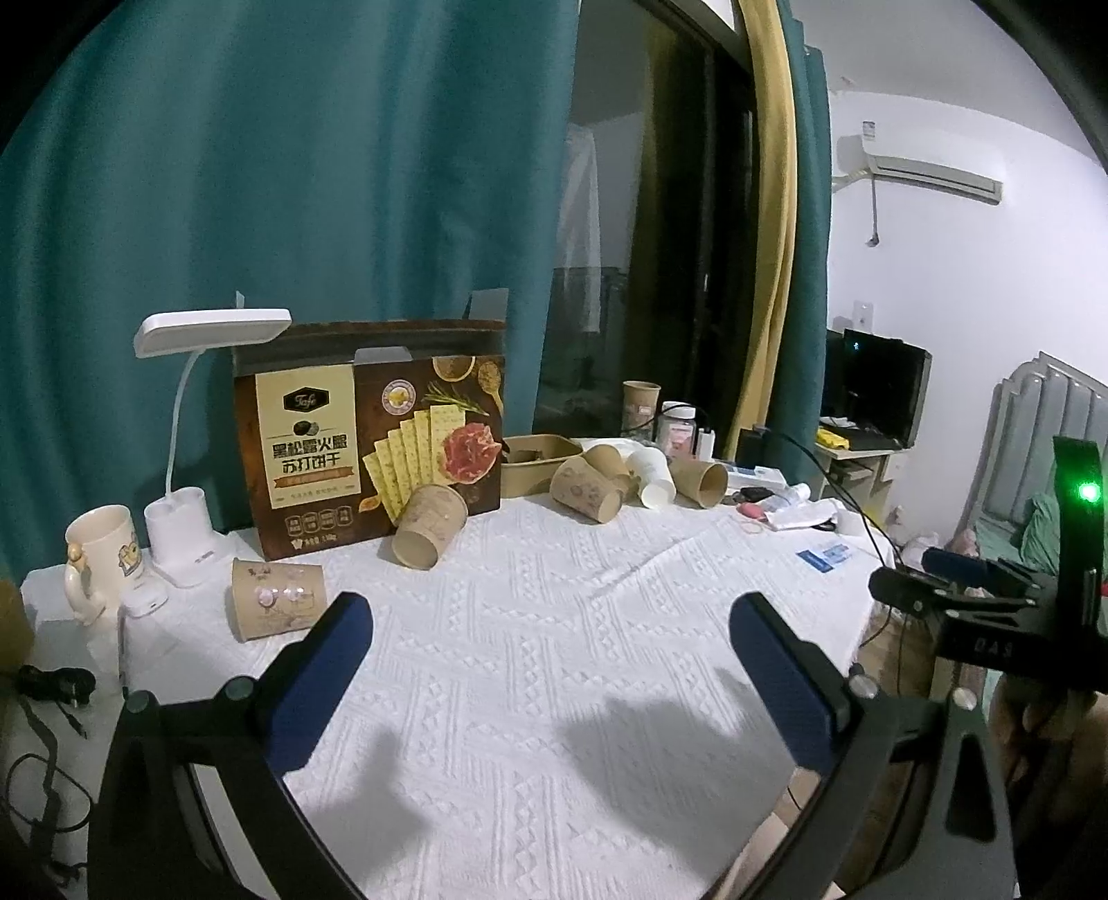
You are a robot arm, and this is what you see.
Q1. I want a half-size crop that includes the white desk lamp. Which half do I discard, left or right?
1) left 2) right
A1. 2)

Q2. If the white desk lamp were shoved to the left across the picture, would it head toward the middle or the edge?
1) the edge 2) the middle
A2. 1)

